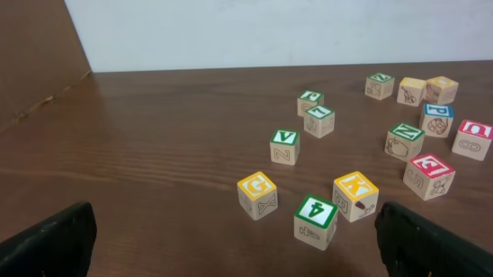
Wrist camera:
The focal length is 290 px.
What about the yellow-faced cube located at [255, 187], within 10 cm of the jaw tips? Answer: no
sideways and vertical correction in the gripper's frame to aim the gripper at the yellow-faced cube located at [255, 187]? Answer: right by 2.3 cm, then down by 12.0 cm
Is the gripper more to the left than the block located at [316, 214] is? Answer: yes
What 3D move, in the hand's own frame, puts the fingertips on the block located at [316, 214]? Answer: right by 7.3 cm, then down by 11.7 cm, then forward by 12.0 cm
